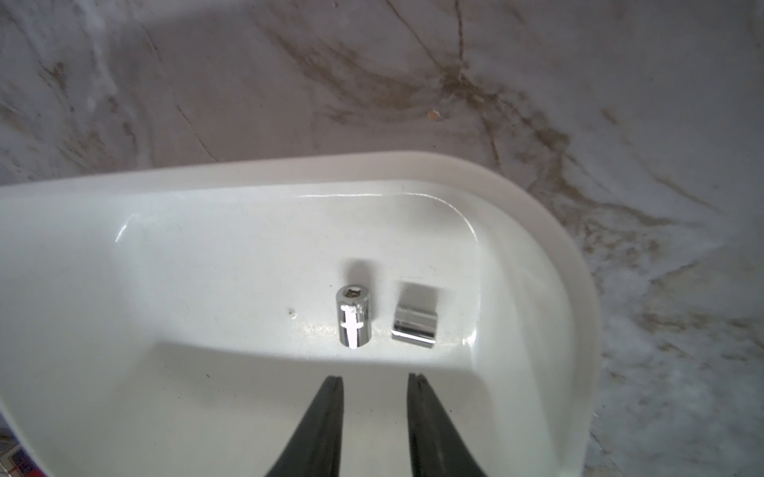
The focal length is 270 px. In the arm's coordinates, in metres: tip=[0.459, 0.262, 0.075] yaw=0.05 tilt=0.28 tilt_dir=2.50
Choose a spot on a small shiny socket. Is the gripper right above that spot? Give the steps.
Small shiny socket: pixel (354, 322)
Spot straight below the gripper: (399, 309)
Offset right in the picture: about -0.024 m
Offset up in the picture: about -0.009 m
Picture right, in the arm's axes = (cos(yaw), sin(yaw)) = (cos(0.05), sin(0.05)) = (0.999, 0.050)
Picture up, in the arm's axes = (-sin(yaw), cos(yaw)) = (-0.050, 0.999)
Move = offset right * picture right + offset up * picture up = -0.024 * (0.999, 0.050) + (-0.009) * (-0.050, 0.999) = (-0.024, -0.010) m
Target = tip + move = (0.459, 0.262) + (-0.024, -0.010) = (0.435, 0.252) m
Distance to move = sqrt((-0.024)^2 + (-0.010)^2) = 0.026 m
Lined up (within 0.02 m)? 0.026 >= 0.02, so no
